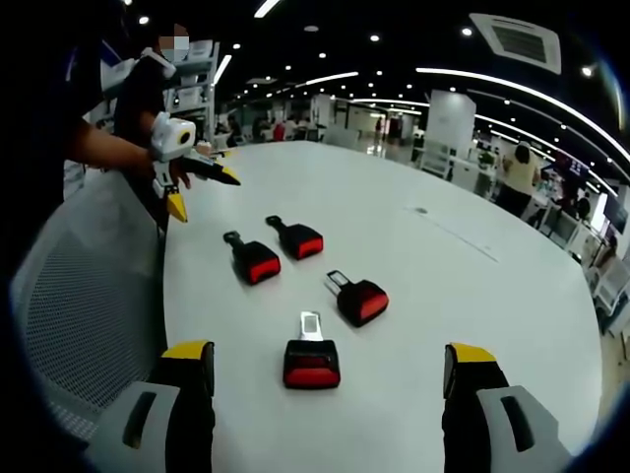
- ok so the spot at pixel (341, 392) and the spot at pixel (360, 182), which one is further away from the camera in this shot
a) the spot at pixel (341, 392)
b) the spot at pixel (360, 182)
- b) the spot at pixel (360, 182)
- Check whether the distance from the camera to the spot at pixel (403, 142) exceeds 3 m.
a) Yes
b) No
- a) Yes
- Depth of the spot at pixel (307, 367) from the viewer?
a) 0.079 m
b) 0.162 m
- b) 0.162 m
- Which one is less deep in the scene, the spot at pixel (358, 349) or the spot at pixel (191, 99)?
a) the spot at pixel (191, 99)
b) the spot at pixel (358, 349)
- b) the spot at pixel (358, 349)
